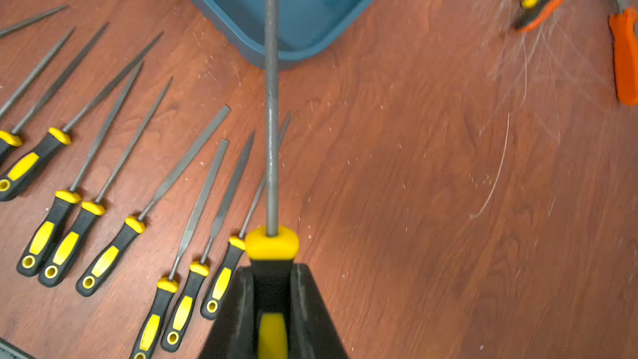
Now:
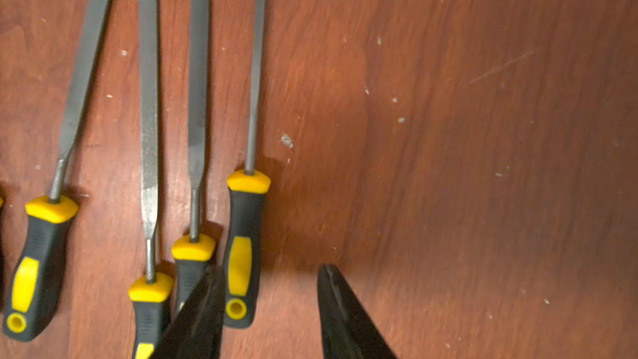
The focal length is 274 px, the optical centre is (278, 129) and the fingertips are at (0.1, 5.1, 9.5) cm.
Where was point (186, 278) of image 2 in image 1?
[192, 283]
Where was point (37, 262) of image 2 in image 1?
[117, 250]
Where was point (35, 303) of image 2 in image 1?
[104, 274]
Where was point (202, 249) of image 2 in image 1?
[206, 269]
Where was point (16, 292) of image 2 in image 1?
[98, 263]
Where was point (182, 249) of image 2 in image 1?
[196, 266]
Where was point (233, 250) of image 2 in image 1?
[222, 274]
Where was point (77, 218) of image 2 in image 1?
[141, 234]
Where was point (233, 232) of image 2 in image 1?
[223, 265]
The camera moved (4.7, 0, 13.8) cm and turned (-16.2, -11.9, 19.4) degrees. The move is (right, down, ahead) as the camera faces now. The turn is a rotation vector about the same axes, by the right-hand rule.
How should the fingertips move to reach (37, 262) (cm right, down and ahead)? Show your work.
Same point in image 1: (117, 250)
Lens distortion: small
Corrected for the turn = (117, 250) rotated by (16.2, 11.9, -19.4) degrees = (224, 191)
Disparity in x = 224 − 37 = 187 px
Pixels from centre = 224 − 278 = -54 px
Depth = (focal length × move right − pixels from centre × move ahead) / disparity = (274 × 4.7 − (-54) × 13.8) / 187 = (1287.8 − (-745.2)) / 187 = 2033 / 187 = 10.9 cm
Right of the camera ≈ -9.6 cm
Down from the camera ≈ 4.9 cm
From the fingertips = (right, down, depth) − fingertips = (-9.6, 4.9, 10.9) − (0.1, 5.1, 9.5) = (-9.7, -0.2, 1.4) cm
If I closed now, would that point be between the fingertips? no
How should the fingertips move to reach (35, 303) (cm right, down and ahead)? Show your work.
Same point in image 1: (104, 274)
Lens distortion: small
Corrected for the turn = (104, 274) rotated by (16.2, 11.9, -19.4) degrees = (223, 210)
Disparity in x = 223 − 35 = 188 px
Pixels from centre = 223 − 278 = -55 px
Depth = (focal length × move right − pixels from centre × move ahead) / disparity = (274 × 4.7 − (-55) × 13.8) / 188 = (1287.8 − (-759)) / 188 = 2046.8 / 188 = 10.9 cm
Right of the camera ≈ -9.7 cm
Down from the camera ≈ 6.5 cm
From the fingertips = (right, down, depth) − fingertips = (-9.7, 6.5, 10.9) − (0.1, 5.1, 9.5) = (-9.8, 1.4, 1.4) cm
If I closed now, would that point be between the fingertips? no
